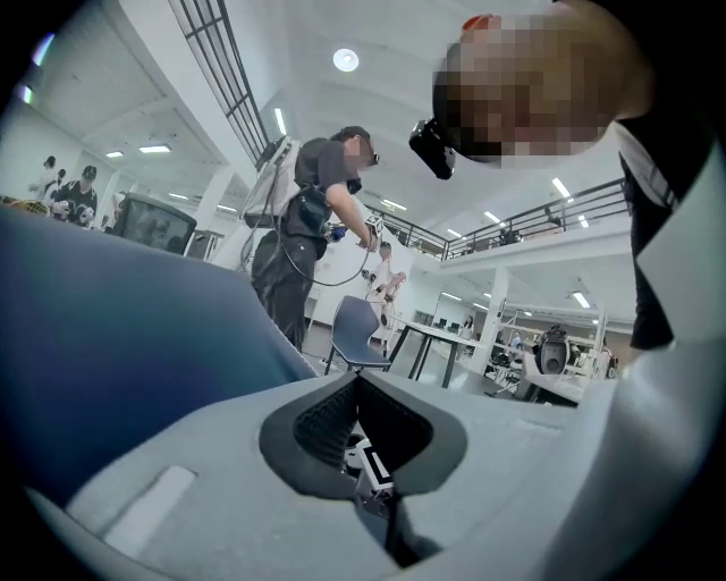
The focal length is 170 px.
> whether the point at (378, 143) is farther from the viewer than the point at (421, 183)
no
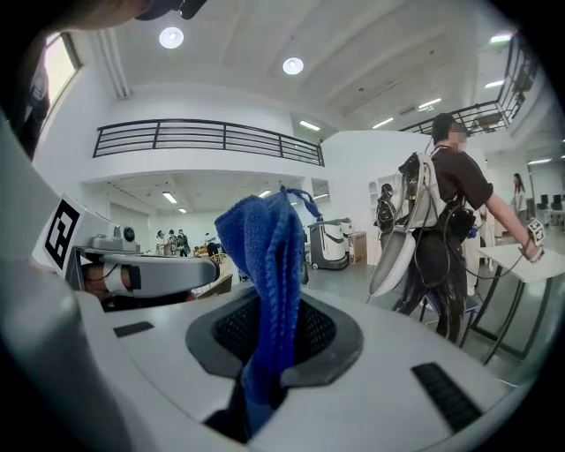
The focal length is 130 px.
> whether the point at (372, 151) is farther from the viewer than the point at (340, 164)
no
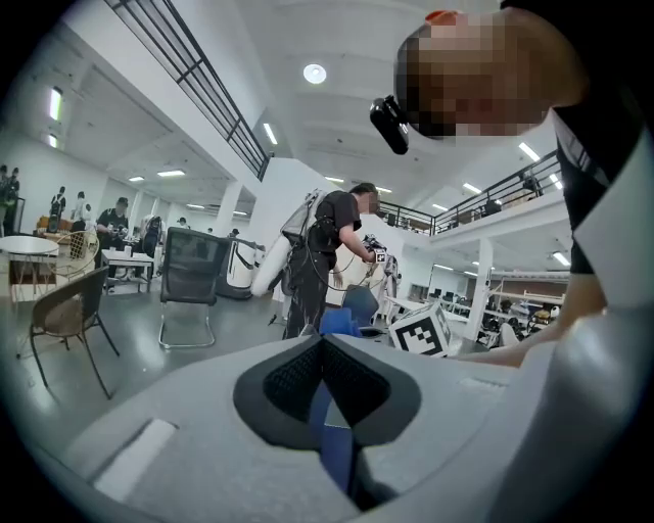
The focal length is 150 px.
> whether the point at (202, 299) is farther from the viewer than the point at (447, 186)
no
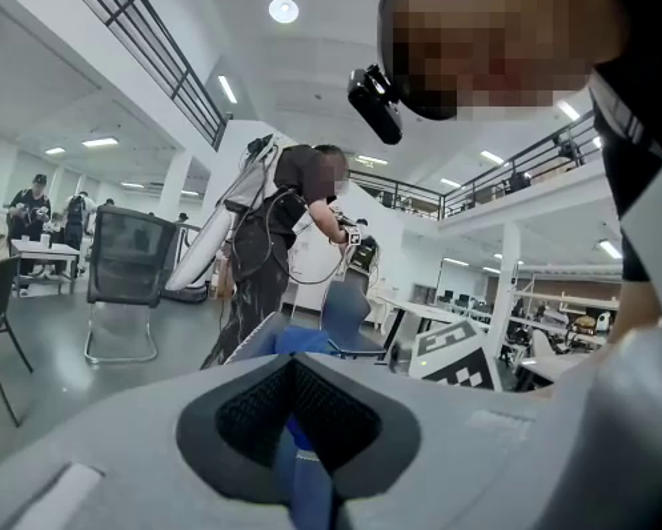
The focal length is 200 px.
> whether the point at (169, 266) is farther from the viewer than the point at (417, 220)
no
